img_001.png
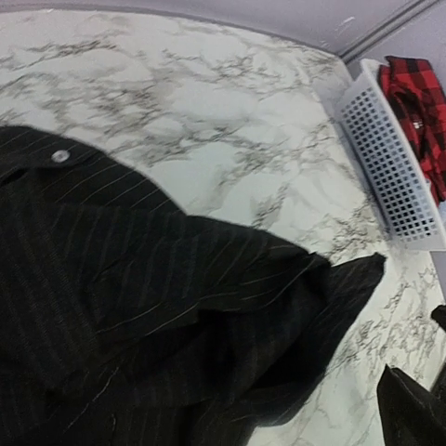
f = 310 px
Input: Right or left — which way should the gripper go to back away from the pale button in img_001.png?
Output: right
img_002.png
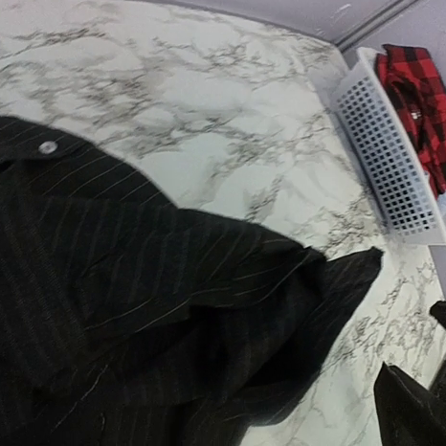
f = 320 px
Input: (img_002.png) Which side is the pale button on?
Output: left
